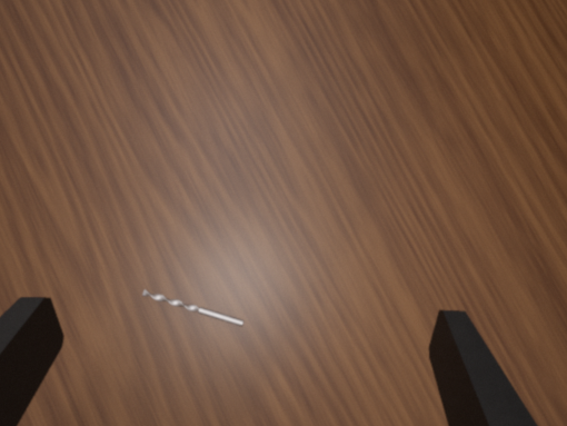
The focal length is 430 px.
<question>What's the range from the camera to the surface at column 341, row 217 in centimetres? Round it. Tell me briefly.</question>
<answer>Its depth is about 30cm.</answer>
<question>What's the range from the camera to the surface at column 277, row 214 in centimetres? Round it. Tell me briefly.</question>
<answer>Its depth is about 30cm.</answer>
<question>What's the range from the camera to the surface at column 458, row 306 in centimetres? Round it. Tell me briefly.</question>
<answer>Its depth is about 30cm.</answer>
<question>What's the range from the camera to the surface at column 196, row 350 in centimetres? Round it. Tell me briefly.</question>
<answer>Its depth is about 28cm.</answer>
